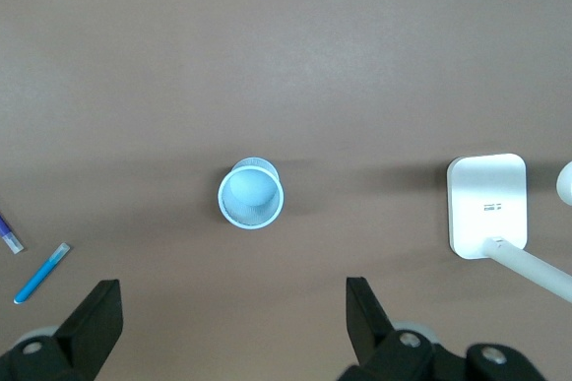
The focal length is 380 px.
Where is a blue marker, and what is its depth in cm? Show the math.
Location: (41, 272)
Opposite edges: (15, 303), (67, 245)
Size in the image = √((67 - 15)² + (303 - 245)²) = 78 px
Actual size ≈ 13.5 cm
Distance from the camera = focal length × actual size / size in the image = 380 × 13.5 / 78 = 65.8 cm
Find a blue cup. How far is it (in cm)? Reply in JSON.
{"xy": [249, 194], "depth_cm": 60.3}
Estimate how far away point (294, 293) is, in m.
0.636
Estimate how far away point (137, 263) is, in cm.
63.4
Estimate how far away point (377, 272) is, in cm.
62.8
